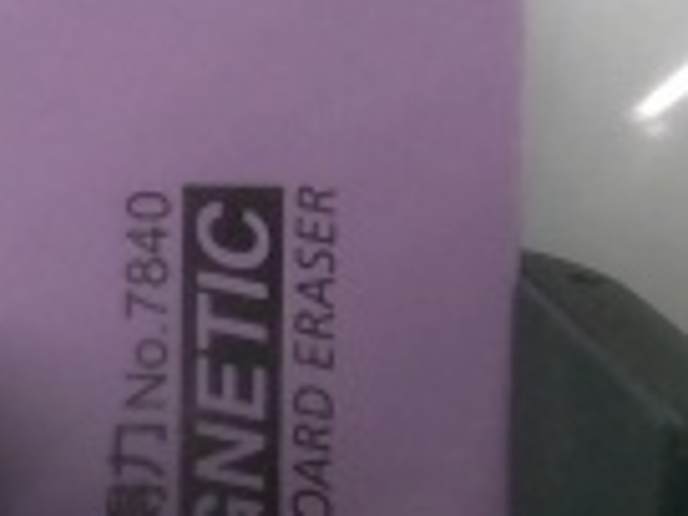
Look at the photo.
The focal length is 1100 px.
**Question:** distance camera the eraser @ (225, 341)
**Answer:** 9.0cm

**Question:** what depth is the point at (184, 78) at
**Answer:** 8.9cm

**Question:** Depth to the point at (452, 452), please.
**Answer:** 9.4cm

